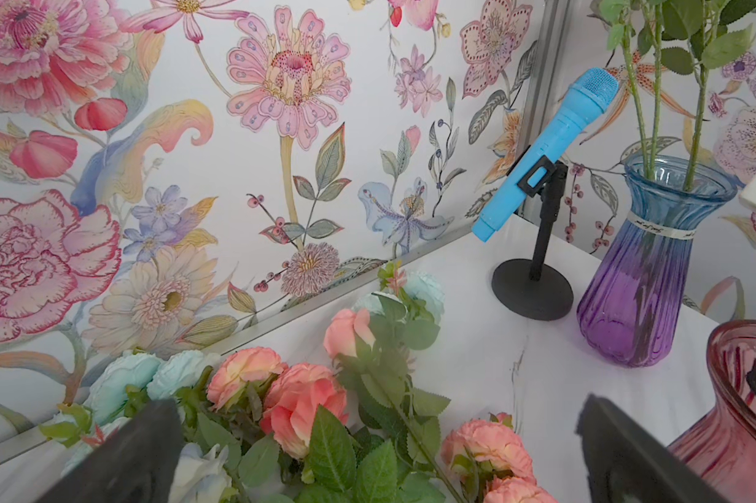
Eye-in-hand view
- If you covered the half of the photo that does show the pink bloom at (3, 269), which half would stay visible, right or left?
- Right
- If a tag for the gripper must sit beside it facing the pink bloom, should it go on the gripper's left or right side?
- Left
